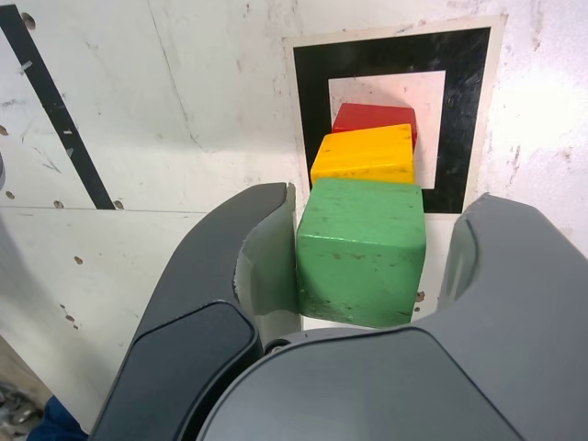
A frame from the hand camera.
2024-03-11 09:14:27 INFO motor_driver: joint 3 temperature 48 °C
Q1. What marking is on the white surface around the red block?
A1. It is a thick black square outline with a white centre.

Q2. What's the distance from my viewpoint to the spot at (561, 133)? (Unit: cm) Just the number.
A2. 18.8

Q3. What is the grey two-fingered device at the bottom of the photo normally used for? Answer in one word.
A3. Gripping

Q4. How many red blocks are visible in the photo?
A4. Just one

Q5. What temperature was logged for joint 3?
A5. 48 °C

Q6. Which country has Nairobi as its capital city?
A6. Nairobi is the capital city of Kenya.

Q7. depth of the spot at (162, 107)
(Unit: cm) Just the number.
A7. 23.6

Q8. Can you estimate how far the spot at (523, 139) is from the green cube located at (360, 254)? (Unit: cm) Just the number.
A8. 15.0

